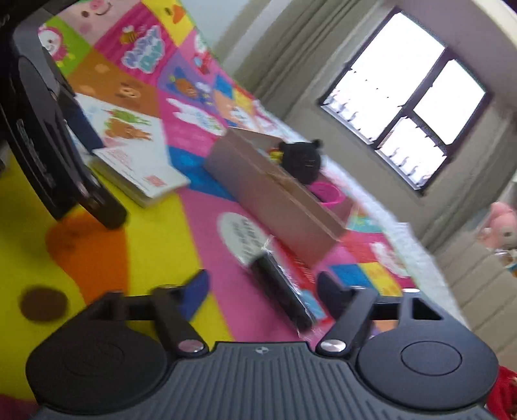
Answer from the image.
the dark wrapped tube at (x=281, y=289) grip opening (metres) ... 0.022
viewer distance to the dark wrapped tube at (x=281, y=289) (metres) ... 0.189
